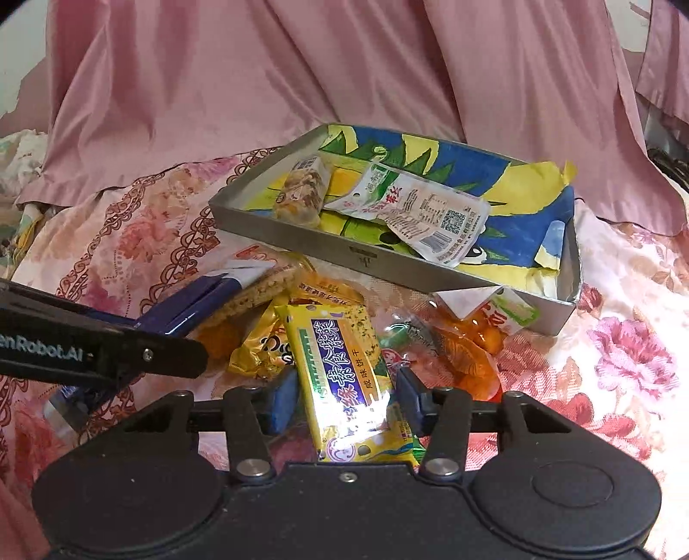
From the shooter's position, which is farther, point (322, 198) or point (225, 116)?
point (225, 116)

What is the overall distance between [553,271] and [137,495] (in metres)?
0.309

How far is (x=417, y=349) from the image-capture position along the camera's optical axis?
219 millimetres

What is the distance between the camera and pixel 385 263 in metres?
0.243

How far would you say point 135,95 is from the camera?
410mm

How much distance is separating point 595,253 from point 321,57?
487 mm

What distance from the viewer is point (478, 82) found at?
1.261 feet

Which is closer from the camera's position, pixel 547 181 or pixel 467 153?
pixel 547 181

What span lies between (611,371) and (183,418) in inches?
11.14

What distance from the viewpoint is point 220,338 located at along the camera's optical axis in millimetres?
219

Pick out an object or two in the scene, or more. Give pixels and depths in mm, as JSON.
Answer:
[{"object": "grey tray", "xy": [366, 258], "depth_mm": 250}, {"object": "yellow cracker packet", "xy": [339, 357], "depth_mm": 145}, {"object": "orange bag", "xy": [465, 344], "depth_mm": 186}, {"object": "white-green packet", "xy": [421, 210], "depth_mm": 305}, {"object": "gold packet", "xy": [259, 348], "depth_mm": 216}, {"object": "nut bar", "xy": [301, 193], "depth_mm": 296}]

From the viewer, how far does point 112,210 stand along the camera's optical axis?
14.01 inches

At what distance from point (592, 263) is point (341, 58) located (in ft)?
1.559

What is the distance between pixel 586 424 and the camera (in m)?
0.169

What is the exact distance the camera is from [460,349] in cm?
18.8

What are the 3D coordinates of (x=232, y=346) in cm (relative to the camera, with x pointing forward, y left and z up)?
(22.4, 8.5, -3.6)

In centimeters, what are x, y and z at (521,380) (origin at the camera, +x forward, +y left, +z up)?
(19.5, -12.0, -5.7)

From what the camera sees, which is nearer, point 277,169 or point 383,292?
point 383,292
